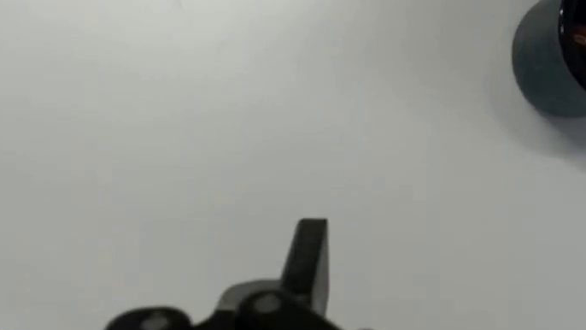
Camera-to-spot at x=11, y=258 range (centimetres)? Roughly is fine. 44 cm
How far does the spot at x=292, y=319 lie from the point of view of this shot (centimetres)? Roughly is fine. 11 cm
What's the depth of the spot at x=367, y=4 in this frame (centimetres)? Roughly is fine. 45 cm
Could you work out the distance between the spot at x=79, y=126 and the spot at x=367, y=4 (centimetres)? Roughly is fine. 22 cm
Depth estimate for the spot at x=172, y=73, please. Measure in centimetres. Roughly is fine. 45 cm
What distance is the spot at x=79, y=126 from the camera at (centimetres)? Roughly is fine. 44 cm
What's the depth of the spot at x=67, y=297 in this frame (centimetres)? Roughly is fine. 44 cm
